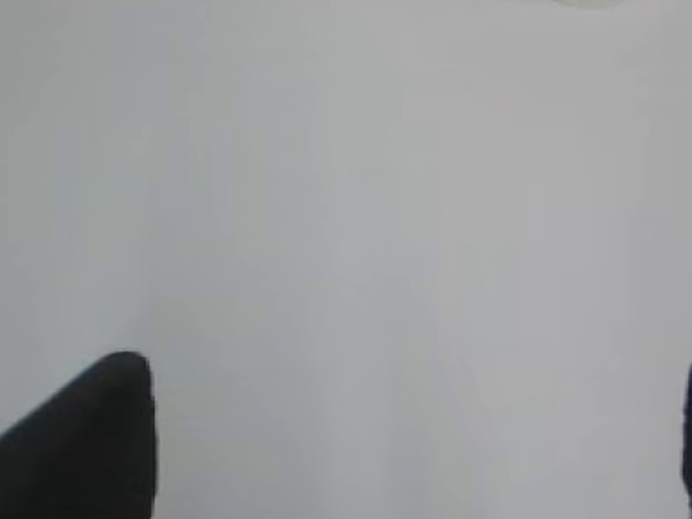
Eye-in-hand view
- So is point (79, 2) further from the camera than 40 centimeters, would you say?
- yes
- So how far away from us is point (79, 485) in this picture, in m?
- Its depth is about 0.091 meters.
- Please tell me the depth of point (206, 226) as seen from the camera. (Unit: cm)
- Estimated at 43.5 centimeters.
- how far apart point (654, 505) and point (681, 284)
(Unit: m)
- Approximately 0.100 meters.
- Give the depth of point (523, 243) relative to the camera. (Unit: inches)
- It's 16.2 inches away.
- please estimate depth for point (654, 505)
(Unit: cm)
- Somewhere near 34.2 centimeters.
